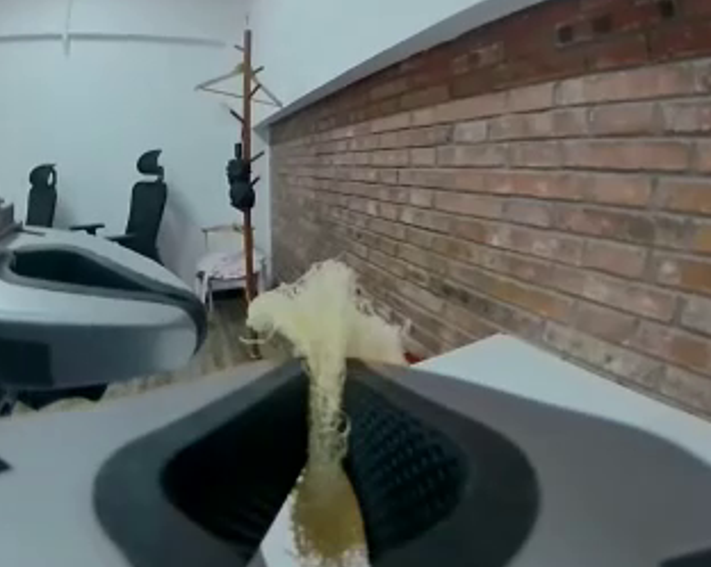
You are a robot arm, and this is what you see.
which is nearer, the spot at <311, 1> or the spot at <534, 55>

Looks like the spot at <534, 55>.

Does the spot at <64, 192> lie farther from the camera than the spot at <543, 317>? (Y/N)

Y.

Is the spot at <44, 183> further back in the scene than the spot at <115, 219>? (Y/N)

N.

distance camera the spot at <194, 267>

Its depth is about 2.48 m.

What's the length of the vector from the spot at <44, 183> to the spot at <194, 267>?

About 1.23 m apart.

